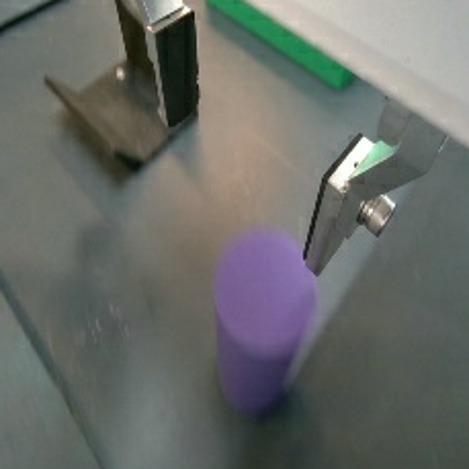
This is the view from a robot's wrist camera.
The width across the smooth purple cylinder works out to 1.7in.
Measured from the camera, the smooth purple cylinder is 6.0in away.
